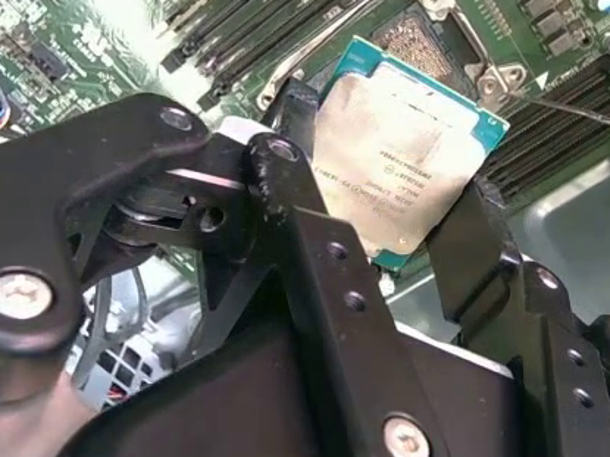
How far back from the lens is the open socket at [443, 36] (m)? Leave out the unit.
Answer: 0.238
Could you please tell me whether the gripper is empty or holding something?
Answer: Holding something
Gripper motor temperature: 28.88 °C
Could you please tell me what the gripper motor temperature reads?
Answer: The gripper motor temperature reads 28.88 °C.
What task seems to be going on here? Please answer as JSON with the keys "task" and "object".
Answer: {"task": "installing or removing a processor", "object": "cpu"}
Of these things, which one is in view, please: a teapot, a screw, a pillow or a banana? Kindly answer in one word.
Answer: Screw
